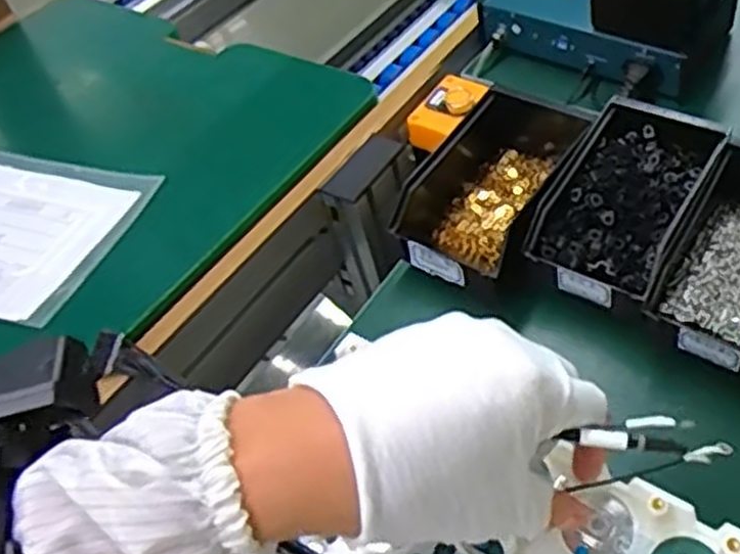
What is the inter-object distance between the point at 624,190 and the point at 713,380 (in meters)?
0.160

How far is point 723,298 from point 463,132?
25.1 centimetres

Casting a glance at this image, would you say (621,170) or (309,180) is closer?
(621,170)

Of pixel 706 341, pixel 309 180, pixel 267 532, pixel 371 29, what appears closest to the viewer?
pixel 267 532

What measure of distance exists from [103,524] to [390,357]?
0.113 metres

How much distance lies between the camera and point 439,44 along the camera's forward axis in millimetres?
817

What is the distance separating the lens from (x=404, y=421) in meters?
0.296

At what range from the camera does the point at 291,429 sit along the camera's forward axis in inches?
11.89

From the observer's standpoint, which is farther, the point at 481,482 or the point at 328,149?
the point at 328,149

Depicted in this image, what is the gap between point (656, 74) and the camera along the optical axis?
2.359ft

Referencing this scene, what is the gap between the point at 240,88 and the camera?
795mm

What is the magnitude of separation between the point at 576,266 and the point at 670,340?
87 mm

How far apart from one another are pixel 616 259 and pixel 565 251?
39 mm

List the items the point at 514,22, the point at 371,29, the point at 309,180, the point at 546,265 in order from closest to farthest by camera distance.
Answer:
the point at 546,265
the point at 309,180
the point at 514,22
the point at 371,29

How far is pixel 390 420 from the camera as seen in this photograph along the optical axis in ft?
0.974

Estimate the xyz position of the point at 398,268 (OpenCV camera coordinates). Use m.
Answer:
(0.027, -0.009, 0.665)

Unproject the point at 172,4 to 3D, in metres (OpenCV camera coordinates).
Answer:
(-0.252, -0.359, 1.050)

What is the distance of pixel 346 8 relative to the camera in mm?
2029

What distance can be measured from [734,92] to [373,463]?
62.7 cm

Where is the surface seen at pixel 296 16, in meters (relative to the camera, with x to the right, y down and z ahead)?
(-0.178, -0.653, 1.968)

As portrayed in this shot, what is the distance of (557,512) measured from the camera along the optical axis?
13.62 inches

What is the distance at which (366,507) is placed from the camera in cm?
29.0

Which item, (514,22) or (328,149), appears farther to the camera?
(514,22)
